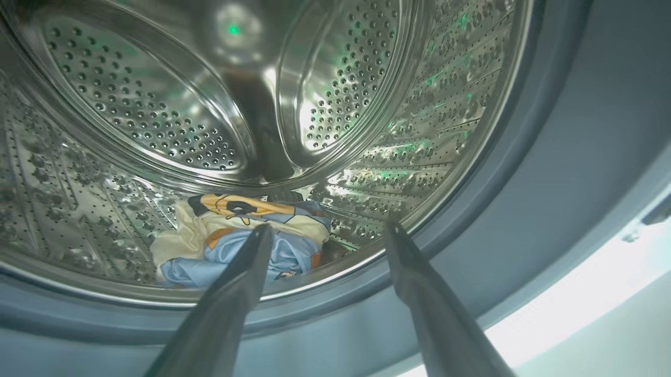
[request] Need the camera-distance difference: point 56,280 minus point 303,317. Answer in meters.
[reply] -0.078 m
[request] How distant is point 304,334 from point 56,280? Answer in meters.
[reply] 0.164 m
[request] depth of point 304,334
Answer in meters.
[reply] 0.208 m
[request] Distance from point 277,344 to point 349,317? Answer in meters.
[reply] 0.060 m
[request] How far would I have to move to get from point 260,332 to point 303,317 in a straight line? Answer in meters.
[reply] 0.036 m
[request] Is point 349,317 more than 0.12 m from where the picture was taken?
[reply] Yes
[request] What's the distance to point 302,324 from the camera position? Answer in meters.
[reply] 0.215 m
